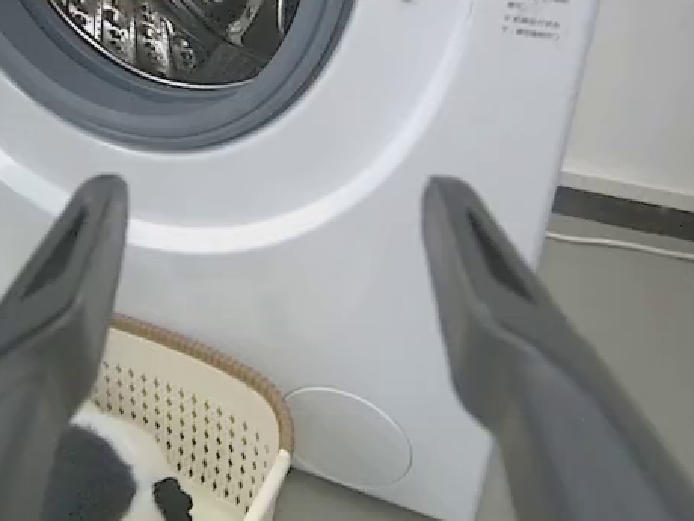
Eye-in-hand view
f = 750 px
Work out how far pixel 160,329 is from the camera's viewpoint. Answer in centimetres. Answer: ~62.9 centimetres.
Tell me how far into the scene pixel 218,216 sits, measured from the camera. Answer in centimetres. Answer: ~55.8 centimetres.
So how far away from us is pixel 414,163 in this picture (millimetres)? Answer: ~460 millimetres.
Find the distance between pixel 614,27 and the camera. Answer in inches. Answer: ~35.9 inches.
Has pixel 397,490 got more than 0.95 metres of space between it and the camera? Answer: No.
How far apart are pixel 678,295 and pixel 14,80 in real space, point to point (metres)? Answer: ~0.801 metres.
